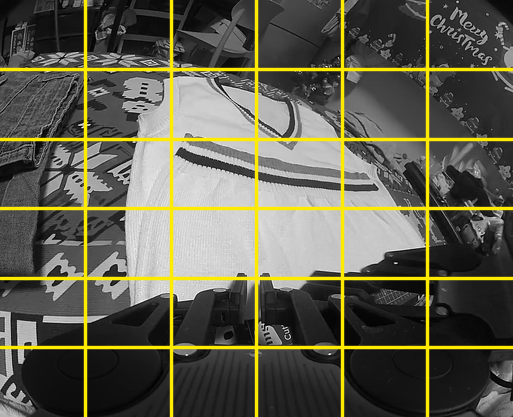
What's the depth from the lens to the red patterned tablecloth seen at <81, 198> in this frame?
15.4 centimetres

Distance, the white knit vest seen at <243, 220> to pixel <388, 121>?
144.1 centimetres

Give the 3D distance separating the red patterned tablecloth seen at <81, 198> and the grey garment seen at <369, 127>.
66.3 centimetres

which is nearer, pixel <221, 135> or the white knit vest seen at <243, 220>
the white knit vest seen at <243, 220>

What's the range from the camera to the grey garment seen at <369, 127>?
57.2 centimetres

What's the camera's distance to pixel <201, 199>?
20.0 centimetres

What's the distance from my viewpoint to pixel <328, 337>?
6.5 centimetres

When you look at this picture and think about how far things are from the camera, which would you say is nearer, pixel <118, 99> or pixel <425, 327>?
pixel <425, 327>

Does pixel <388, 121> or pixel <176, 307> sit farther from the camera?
pixel <388, 121>

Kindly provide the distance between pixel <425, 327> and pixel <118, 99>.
36.5 centimetres

